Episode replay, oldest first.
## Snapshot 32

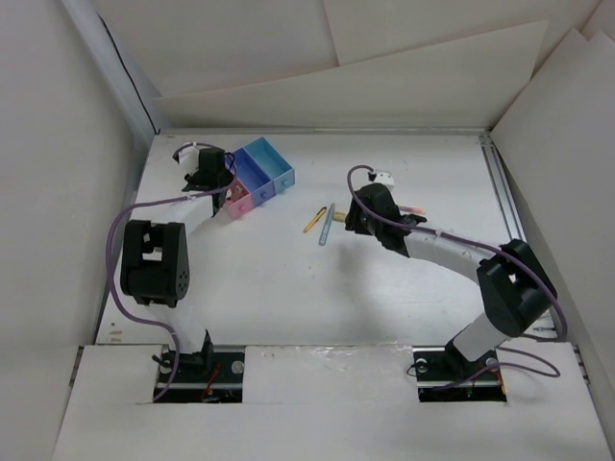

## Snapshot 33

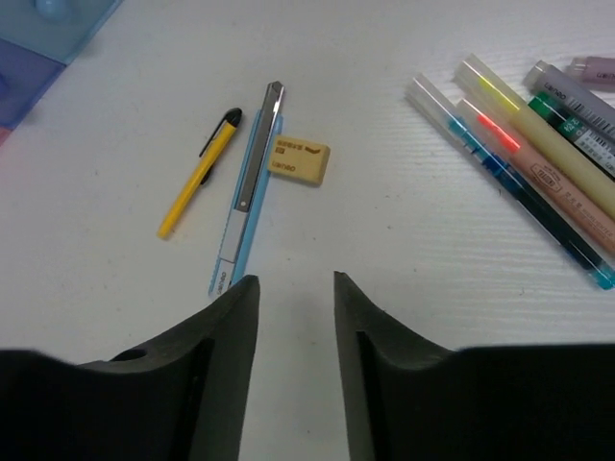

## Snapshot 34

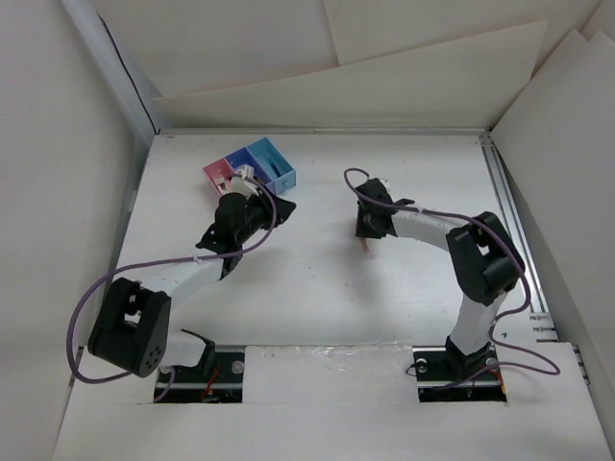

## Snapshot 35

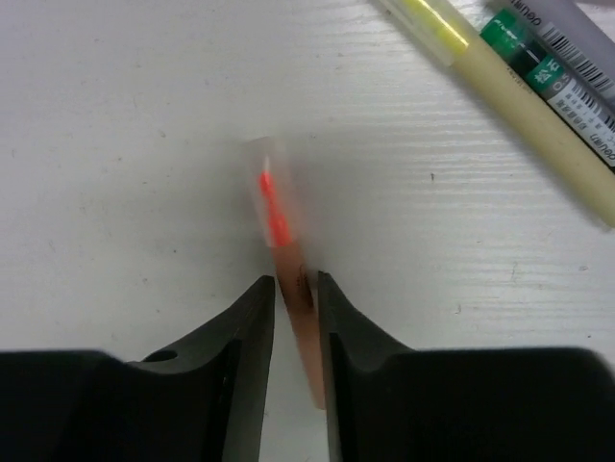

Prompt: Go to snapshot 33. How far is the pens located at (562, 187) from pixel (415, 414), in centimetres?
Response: 17.5 cm

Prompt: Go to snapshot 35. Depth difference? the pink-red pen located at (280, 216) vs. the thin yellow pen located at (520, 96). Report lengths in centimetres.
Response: 3.4 cm

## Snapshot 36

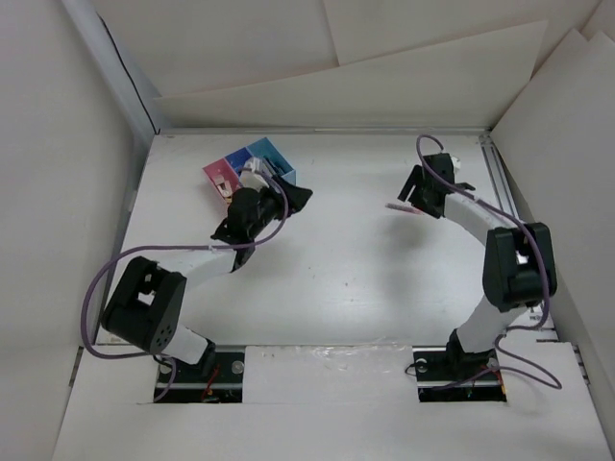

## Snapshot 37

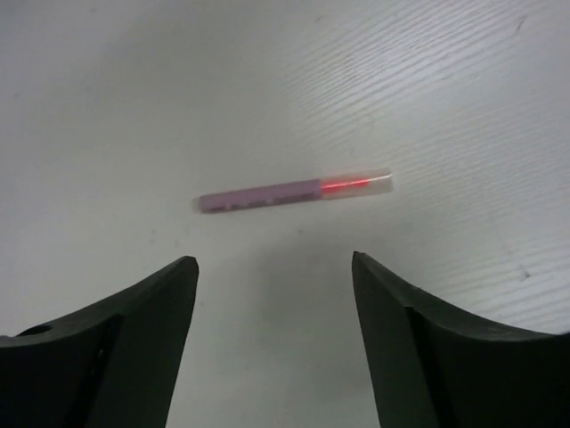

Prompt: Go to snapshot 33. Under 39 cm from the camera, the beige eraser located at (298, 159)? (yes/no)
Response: Yes

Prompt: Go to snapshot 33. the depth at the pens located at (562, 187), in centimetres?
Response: 17.9 cm

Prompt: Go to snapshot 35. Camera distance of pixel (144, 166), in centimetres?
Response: 14.8 cm

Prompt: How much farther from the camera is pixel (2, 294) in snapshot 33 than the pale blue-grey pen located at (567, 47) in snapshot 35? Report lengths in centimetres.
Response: 21.0 cm

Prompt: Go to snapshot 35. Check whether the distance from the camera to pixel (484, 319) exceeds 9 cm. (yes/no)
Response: Yes

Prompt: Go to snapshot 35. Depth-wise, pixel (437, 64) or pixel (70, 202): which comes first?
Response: Pixel (437, 64)

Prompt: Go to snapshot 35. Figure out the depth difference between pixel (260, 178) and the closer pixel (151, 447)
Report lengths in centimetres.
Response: 9.3 cm

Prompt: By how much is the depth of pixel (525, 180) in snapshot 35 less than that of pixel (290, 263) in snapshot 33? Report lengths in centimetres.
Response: 10.7 cm

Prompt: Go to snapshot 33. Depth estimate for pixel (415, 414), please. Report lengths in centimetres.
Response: 4.8 cm

